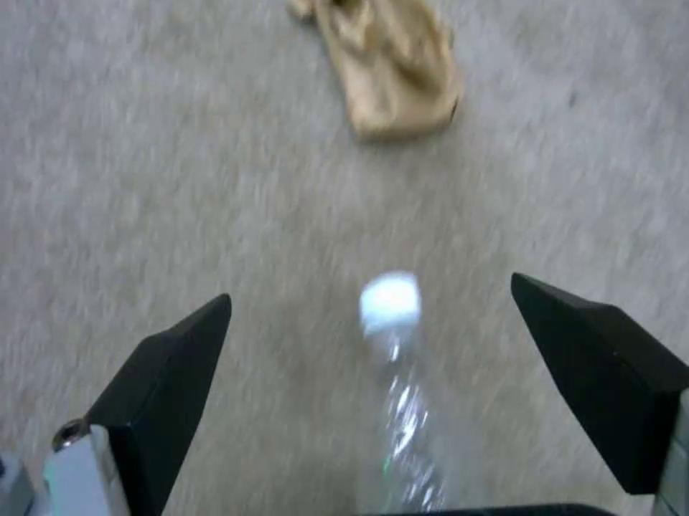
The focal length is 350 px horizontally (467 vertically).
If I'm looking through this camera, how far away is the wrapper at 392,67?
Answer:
The wrapper at 392,67 lies at roughly 8.8 inches from the camera.
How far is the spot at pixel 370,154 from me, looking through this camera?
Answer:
The spot at pixel 370,154 sits 9.5 inches from the camera.
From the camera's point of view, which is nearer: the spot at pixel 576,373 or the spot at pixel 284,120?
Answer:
In this photo, of the spot at pixel 576,373 and the spot at pixel 284,120, the one closer to the camera is the spot at pixel 576,373.
